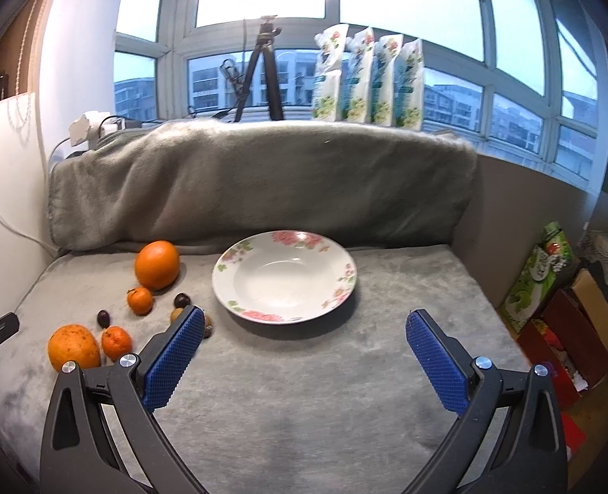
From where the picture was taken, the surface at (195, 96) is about 90.3 cm away.
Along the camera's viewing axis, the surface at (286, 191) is 33.6 cm out.
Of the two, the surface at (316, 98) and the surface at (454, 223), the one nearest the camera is the surface at (454, 223).
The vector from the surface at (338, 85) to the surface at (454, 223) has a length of 34.1 cm.
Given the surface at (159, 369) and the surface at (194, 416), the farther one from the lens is the surface at (194, 416).
